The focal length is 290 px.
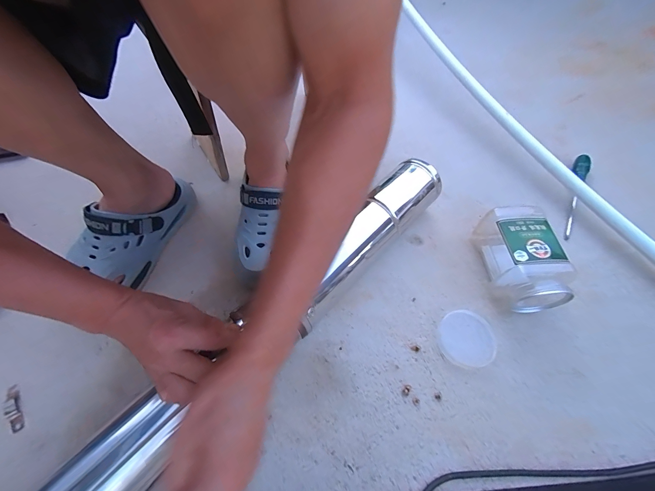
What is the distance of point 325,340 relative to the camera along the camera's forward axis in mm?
429

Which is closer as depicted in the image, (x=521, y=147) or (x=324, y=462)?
(x=324, y=462)

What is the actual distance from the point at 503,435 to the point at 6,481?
59.4cm

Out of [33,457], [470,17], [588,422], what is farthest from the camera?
[470,17]

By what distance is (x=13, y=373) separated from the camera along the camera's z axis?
0.39m

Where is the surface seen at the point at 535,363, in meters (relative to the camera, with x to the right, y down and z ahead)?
(0.304, 0.173, 0.426)

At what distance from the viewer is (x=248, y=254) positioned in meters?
0.44

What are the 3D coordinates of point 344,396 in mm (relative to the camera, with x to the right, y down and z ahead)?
(23, 202, 391)

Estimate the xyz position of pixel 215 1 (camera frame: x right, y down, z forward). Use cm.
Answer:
(-5.6, -12.2, 14.6)

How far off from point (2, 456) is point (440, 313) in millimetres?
592

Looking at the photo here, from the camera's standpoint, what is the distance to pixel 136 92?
0.64 meters

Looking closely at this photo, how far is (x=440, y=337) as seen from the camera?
43.5 cm

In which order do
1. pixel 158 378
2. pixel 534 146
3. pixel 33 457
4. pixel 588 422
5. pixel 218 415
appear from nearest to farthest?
pixel 218 415
pixel 158 378
pixel 33 457
pixel 588 422
pixel 534 146

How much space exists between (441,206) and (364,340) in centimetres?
31.0

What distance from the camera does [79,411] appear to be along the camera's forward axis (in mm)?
370

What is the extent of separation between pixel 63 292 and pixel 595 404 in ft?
2.13

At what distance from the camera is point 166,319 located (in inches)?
11.27

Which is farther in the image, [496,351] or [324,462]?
[496,351]

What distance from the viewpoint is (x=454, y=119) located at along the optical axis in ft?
2.35

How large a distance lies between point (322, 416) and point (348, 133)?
345 mm

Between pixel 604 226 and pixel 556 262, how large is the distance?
0.738 ft

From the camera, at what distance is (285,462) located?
1.152ft
